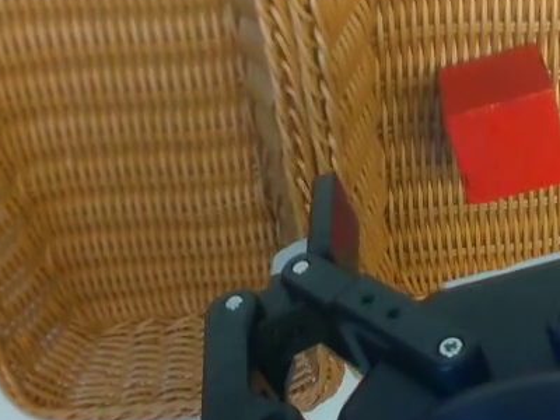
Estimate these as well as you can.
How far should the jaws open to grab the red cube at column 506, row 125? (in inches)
Looks like 2.0 inches.

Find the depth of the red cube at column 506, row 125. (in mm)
Its depth is about 383 millimeters.

